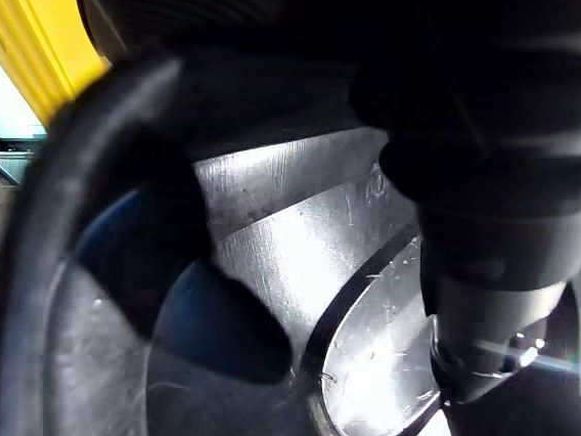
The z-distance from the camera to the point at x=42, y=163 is 3.5 inches.
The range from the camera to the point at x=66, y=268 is 3.5 inches.
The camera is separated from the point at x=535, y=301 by 3.0 inches.
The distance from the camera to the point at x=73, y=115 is 3.2 inches.
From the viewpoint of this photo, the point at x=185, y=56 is 3.3 inches away.
